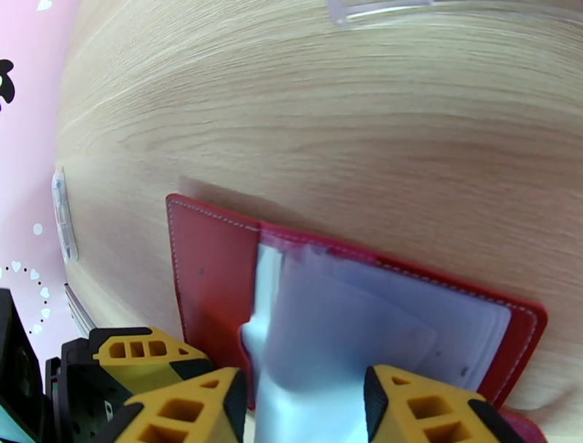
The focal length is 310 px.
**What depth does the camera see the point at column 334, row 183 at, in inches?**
I'd say 3.8 inches.

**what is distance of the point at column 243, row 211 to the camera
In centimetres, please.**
Approximately 12.1 centimetres.

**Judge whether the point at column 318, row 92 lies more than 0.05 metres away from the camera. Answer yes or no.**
yes

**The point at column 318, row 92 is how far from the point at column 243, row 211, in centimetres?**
Best guess: 5.5 centimetres.

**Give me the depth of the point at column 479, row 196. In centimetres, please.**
Around 7.2 centimetres.

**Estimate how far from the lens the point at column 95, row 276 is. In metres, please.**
Estimated at 0.273 metres.

